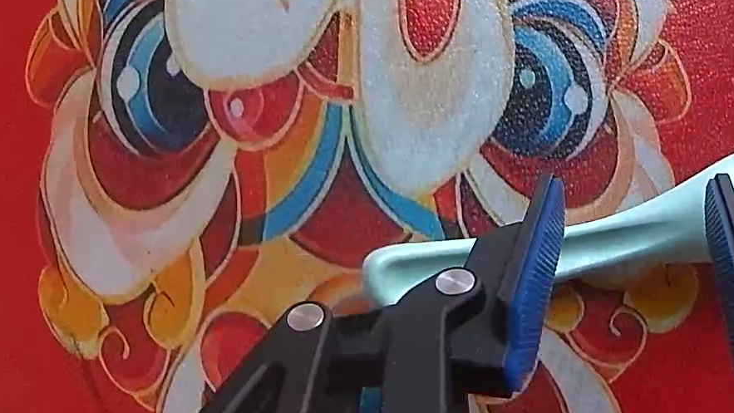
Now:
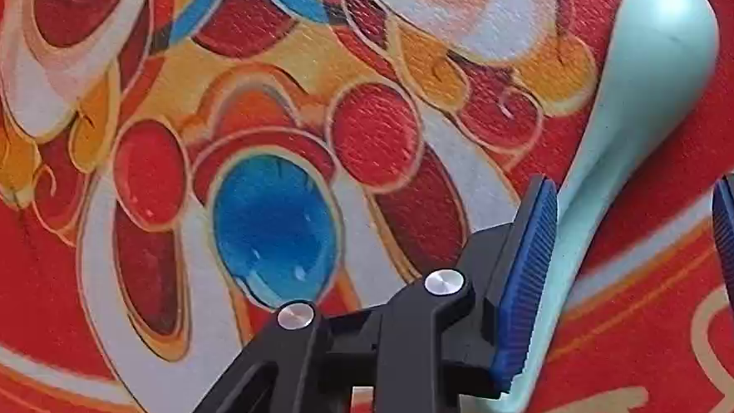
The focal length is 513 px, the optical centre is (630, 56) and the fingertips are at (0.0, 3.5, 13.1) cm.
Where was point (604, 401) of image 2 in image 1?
out of view
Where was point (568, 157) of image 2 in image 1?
[664, 369]
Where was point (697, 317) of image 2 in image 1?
out of view
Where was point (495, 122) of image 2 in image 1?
[603, 340]
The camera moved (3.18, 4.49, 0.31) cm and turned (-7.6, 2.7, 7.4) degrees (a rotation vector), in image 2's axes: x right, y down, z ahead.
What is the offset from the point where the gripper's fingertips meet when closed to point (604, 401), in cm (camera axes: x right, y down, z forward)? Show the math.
In image 1: out of view, so can't triangulate
Estimated depth ≈ 12.3 cm
Right of the camera ≈ -0.8 cm
Down from the camera ≈ 9.9 cm
Offset = (right, down, depth) − fingertips = (-0.8, 9.9, 12.3) − (0.0, 3.5, 13.1) = (-0.8, 6.4, -0.8) cm
If I closed now, would that point be between the fingertips? no
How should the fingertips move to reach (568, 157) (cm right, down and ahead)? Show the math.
In image 1: (664, 369)
Lens distortion: too large to triangulate
Estimated depth ≈ 14.1 cm
Right of the camera = (x − centre x) × depth ÷ focal length = (568 − 630) × 14.1 ÷ 513 = -1.7 cm
Down from the camera = (y − centre y) × depth ÷ focal length = (157 − 56) × 14.1 ÷ 513 = 2.8 cm
Offset = (right, down, depth) − fingertips = (-1.7, 2.8, 14.1) − (0.0, 3.5, 13.1) = (-1.7, -0.7, 1.0) cm
If I closed now, would that point be between the fingertips? maybe
